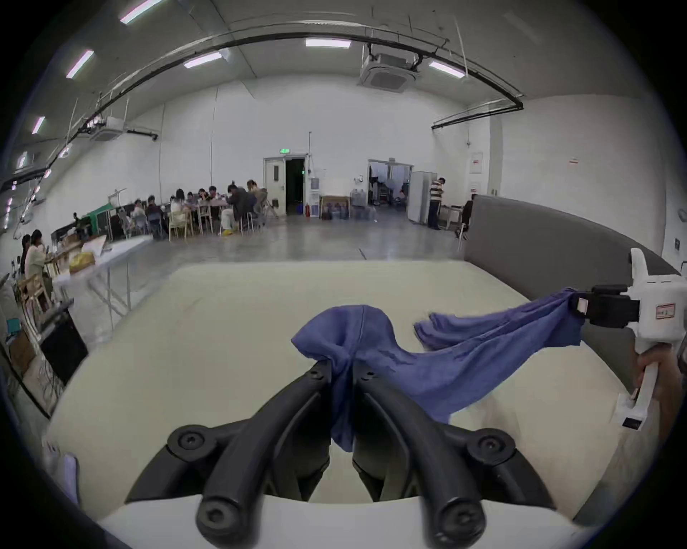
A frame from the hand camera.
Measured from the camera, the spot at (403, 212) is 7.9 metres away.
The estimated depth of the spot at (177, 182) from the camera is 5.3 metres.
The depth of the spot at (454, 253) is 3.4 metres.
